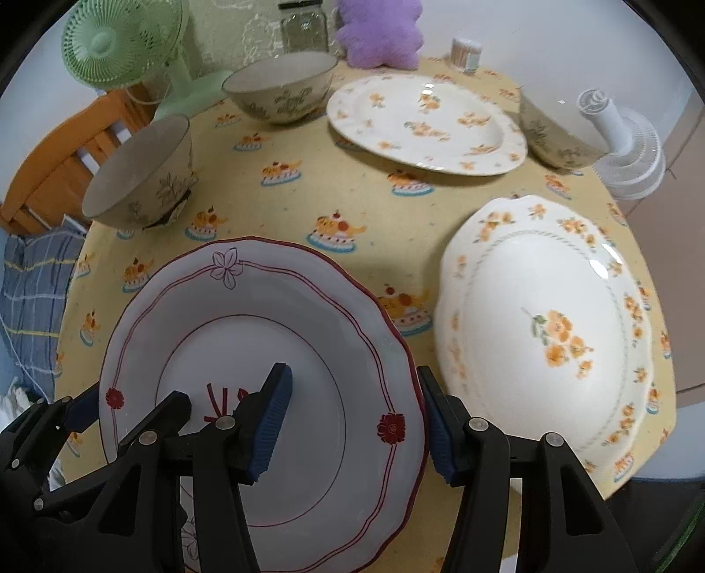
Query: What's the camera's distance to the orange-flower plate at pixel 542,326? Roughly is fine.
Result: 16 cm.
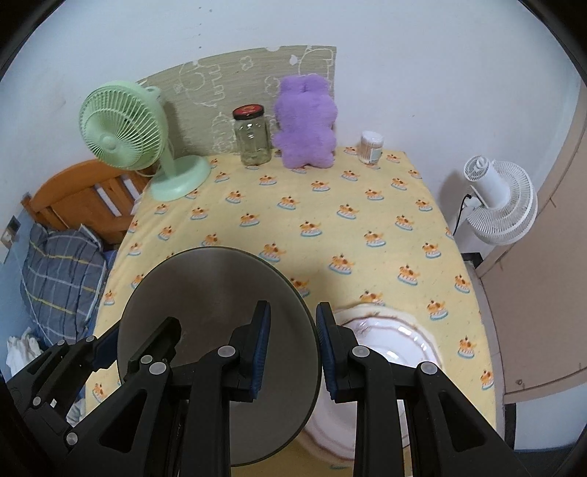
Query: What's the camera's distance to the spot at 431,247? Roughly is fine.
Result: 36 cm.
